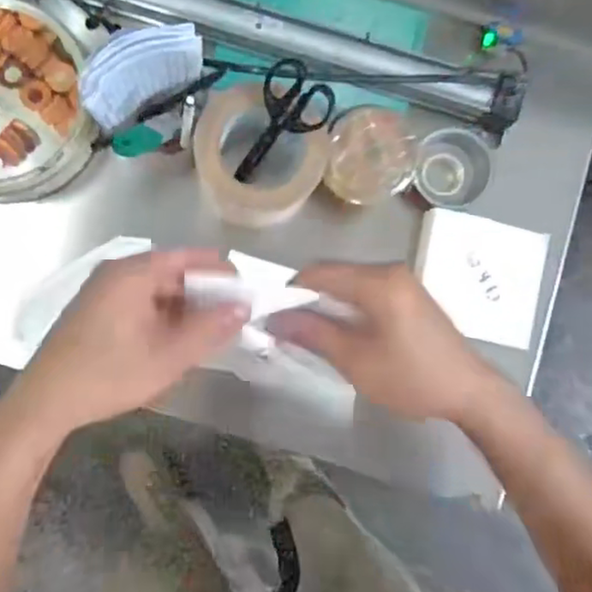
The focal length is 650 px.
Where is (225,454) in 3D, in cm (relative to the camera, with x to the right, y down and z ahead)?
(-4.5, 10.0, 41.6)

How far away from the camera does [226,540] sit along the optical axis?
409mm

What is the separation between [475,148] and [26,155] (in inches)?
17.65

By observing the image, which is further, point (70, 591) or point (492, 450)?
point (492, 450)

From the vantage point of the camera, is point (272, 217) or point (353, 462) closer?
point (353, 462)

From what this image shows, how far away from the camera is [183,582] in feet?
1.298

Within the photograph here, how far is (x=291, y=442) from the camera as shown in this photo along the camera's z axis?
423mm

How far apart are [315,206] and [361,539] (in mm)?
370

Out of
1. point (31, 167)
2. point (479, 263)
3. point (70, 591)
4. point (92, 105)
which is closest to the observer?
point (70, 591)

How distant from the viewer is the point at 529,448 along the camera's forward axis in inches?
16.53

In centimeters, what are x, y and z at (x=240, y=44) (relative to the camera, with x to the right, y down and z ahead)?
(-5.8, -26.2, 65.4)

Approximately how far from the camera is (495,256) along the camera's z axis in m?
0.656

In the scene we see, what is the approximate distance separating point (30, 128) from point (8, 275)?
37.0cm

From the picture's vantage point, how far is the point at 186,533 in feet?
1.318

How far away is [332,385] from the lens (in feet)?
1.398

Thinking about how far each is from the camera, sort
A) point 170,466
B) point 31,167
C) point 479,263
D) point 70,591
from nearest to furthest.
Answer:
1. point 70,591
2. point 170,466
3. point 31,167
4. point 479,263

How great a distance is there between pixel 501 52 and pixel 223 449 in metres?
0.517

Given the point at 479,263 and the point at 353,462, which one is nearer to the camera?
the point at 353,462

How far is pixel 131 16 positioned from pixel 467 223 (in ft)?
1.314

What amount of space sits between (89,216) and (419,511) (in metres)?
0.691

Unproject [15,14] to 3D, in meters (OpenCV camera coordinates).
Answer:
(-0.270, -0.272, 0.590)

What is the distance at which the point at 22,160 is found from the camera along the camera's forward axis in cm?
58.3

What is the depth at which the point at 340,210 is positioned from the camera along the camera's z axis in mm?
696
